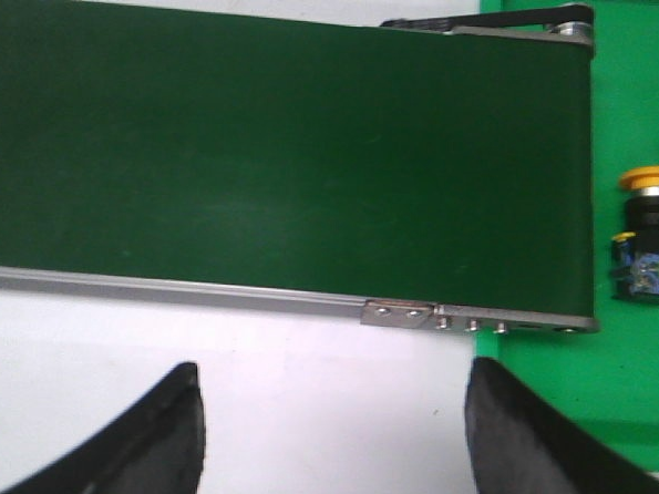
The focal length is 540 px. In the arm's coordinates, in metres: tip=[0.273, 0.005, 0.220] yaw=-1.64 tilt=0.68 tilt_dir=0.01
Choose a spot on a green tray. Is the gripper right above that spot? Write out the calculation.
Green tray: pixel (623, 379)
Where the gripper would land: (369, 419)
Offset right in the picture ≈ 0.148 m
Offset up in the picture ≈ 0.019 m
Picture right, in the arm's axes = (cos(yaw), sin(yaw)) = (cos(-1.64), sin(-1.64)) = (-0.069, -0.998)
Picture up, in the arm's axes = (-sin(yaw), cos(yaw)) = (0.998, -0.069)
Move = offset right · picture right + offset up · picture up = 0.148 · (-0.069, -0.998) + 0.019 · (0.998, -0.069) = (0.009, -0.149) m
New position = tip + move = (0.273, 0.005) + (0.009, -0.149) = (0.282, -0.144) m
Distance to move = √(0.009² + (-0.149)²) = 0.149 m
Lined up (within 0.02 m)? 0.149 ≥ 0.02, so no
